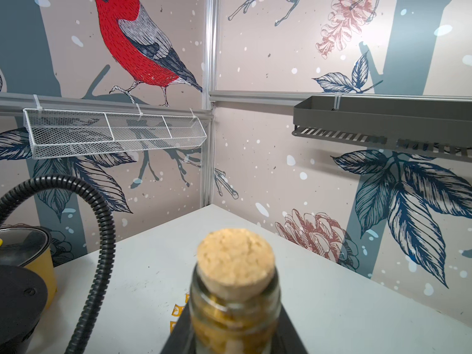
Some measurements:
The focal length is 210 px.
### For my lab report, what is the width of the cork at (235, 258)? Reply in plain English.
22 millimeters

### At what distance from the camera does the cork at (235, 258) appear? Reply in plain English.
Close to 60 millimeters.

